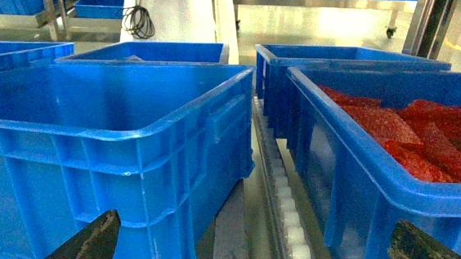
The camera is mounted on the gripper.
Projected onto the approach axis, the distance from the fingertips to the blue crate at (x=373, y=158) comes to 124 millimeters.
Seen from the wrist camera, the blue crate at (x=373, y=158) is offset from the fingertips by 103 millimeters to the right.
Along where the gripper points, the separation between its tips and the box at (x=96, y=158) is 124 millimeters.
In the left-right direction, the box at (x=96, y=158) is displaced from the claw by 97 millimeters to the left.
